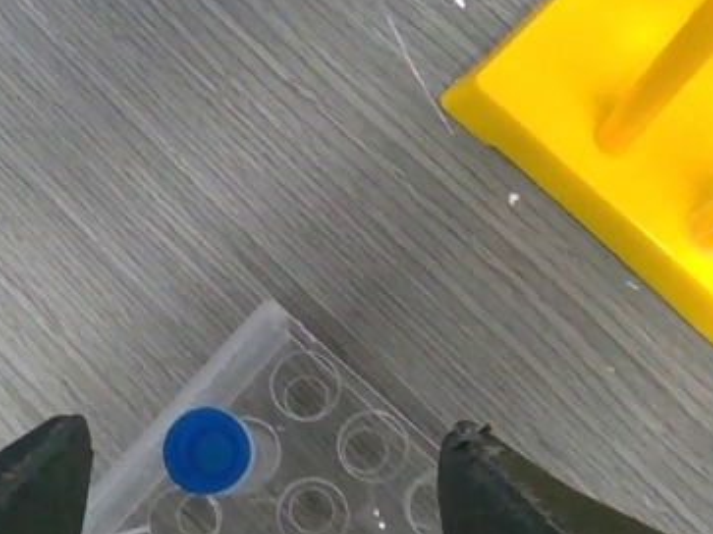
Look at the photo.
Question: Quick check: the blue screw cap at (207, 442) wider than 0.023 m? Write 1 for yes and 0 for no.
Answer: 0

